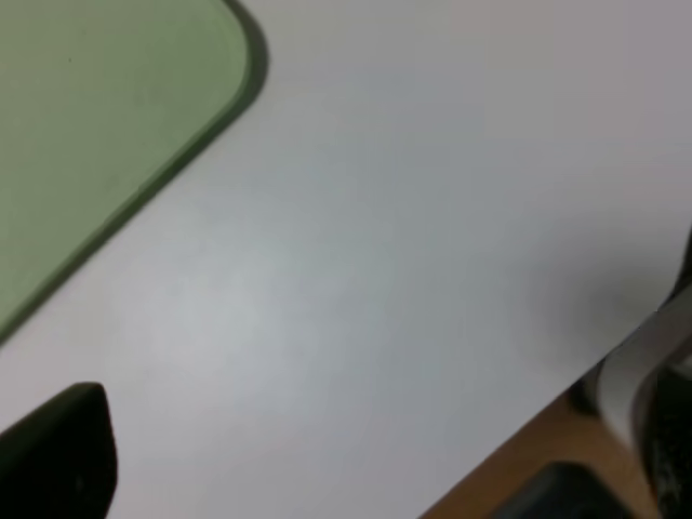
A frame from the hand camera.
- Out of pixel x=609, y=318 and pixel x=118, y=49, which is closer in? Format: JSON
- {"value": "pixel x=609, y=318"}
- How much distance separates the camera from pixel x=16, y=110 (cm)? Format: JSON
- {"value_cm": 36.9}
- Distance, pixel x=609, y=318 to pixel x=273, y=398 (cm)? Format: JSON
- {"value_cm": 17.2}
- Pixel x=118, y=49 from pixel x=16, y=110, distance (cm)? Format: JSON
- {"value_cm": 6.8}
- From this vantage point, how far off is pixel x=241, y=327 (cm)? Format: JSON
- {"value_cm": 34.9}
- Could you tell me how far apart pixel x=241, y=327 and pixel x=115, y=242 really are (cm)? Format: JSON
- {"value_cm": 8.6}
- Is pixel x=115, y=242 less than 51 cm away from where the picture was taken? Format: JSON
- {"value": true}
